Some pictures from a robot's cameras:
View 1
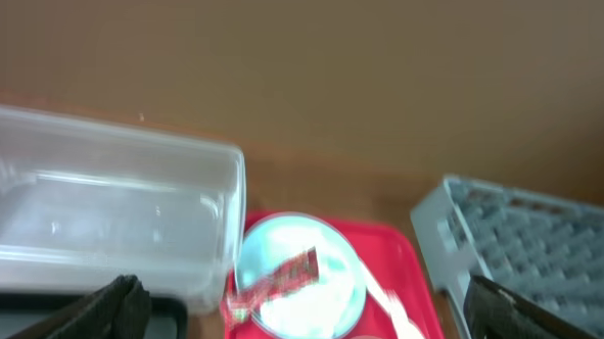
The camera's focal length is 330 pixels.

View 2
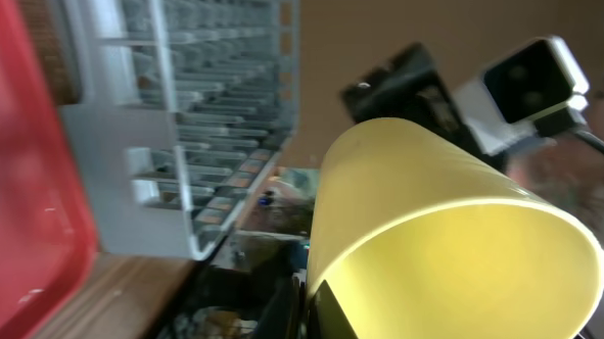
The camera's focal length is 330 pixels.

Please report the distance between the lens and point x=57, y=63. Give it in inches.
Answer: 10.6 inches
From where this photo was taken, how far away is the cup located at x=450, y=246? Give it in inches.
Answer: 5.6 inches
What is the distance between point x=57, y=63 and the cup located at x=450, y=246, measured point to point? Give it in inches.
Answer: 12.4 inches
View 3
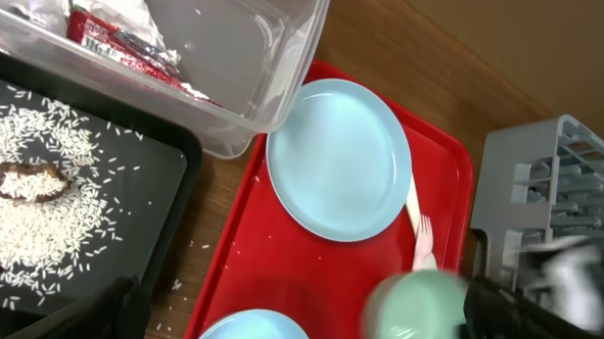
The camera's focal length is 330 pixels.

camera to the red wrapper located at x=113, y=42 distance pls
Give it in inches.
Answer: 10.9 inches
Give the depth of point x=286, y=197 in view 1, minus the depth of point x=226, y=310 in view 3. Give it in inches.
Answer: 10.1 inches
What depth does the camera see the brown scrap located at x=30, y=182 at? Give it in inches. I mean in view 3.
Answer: 9.9 inches
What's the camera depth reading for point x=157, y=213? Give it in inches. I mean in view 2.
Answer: 12.2 inches
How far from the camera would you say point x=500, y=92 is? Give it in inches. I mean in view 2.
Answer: 8.3 inches
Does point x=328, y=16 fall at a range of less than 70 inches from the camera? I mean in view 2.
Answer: yes
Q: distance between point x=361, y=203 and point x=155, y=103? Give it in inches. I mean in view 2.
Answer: 9.3 inches
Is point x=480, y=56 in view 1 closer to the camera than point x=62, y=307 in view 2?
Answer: no
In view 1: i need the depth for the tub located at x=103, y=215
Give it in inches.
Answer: 17.4 inches
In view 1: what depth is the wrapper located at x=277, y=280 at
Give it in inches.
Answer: 15.8 inches
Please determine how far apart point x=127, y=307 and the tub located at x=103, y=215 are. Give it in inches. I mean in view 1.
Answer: 16.5 inches
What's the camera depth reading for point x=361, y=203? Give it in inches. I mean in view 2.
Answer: 3.5 inches
